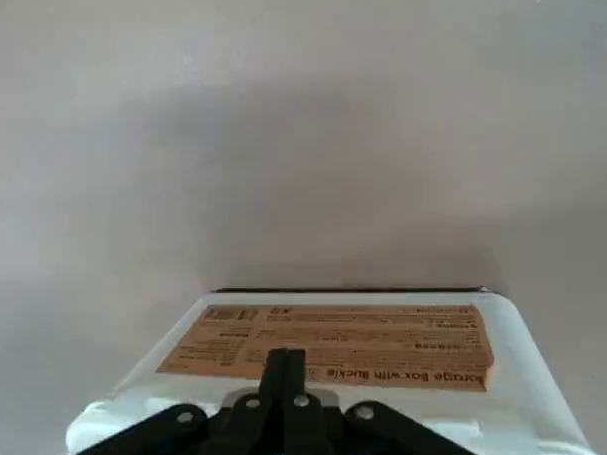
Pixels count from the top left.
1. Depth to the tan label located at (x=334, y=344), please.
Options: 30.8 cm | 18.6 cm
18.6 cm
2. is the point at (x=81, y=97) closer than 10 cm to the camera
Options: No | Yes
No
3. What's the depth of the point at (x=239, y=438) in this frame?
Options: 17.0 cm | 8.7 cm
8.7 cm
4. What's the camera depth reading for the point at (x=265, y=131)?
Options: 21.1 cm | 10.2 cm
21.1 cm
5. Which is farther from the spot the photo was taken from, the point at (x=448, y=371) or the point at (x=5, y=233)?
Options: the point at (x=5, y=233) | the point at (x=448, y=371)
the point at (x=5, y=233)
